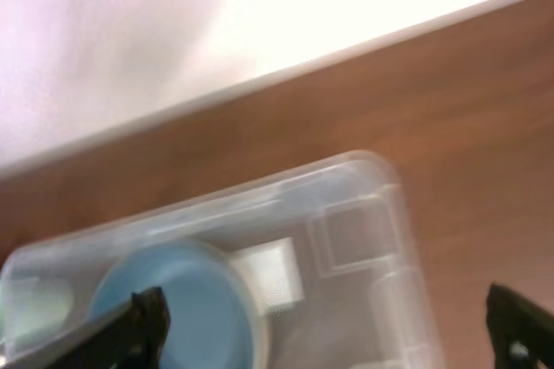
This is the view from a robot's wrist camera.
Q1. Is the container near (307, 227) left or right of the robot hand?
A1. left

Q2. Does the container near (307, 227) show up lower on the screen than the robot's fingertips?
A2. no

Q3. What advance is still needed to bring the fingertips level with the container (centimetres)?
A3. 25.7

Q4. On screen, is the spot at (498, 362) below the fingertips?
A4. yes

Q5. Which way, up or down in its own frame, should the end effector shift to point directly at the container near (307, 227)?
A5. down

